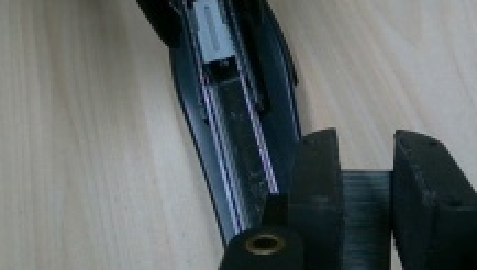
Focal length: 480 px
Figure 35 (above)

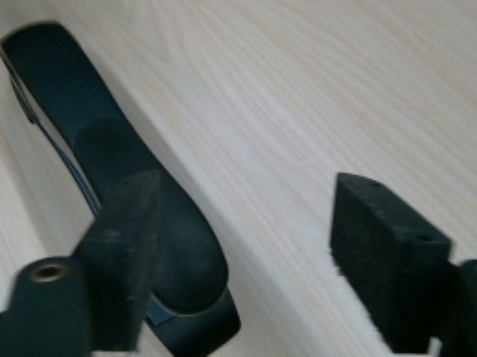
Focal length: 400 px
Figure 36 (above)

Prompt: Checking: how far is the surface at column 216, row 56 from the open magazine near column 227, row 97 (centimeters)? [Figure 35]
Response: 1.7cm.

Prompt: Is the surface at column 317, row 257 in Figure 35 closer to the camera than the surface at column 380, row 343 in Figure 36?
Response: Yep.

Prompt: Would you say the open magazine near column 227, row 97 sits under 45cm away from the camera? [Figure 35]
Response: Yep.

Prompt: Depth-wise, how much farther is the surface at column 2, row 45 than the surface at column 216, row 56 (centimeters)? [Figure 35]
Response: 8.1cm.

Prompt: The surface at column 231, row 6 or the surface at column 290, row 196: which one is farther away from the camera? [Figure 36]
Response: The surface at column 231, row 6.

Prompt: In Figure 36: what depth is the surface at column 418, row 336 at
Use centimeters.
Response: 7.7cm.

